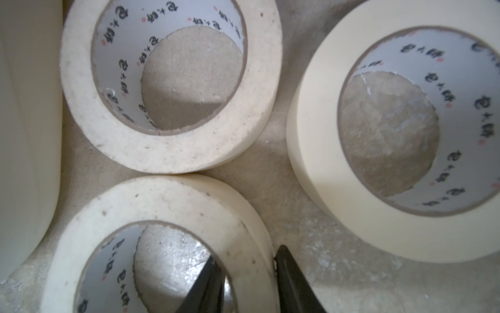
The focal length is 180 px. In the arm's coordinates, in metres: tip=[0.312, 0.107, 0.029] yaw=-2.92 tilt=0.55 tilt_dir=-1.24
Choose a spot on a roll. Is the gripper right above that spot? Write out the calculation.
Roll: at (431, 41)
Where the gripper would land: (249, 256)
Error right in the image ~ 0.092 m
Error up in the image ~ 0.104 m
Image right, in the arm's axes = (cos(yaw), sin(yaw)) = (cos(-2.92), sin(-2.92)) = (-0.976, -0.220)
Image up, in the arm's axes = (-sin(yaw), cos(yaw)) = (0.220, -0.976)
Move = error right * image right + error up * image up = 0.092 * (-0.976, -0.220) + 0.104 * (0.220, -0.976) = (-0.067, -0.122) m
Goal = tip + move = (0.312, 0.107) + (-0.067, -0.122) = (0.245, -0.015) m
Length of the move = sqrt((-0.067)**2 + (-0.122)**2) = 0.139 m
Lined up (within 0.02 m)? 0.139 >= 0.02, so no
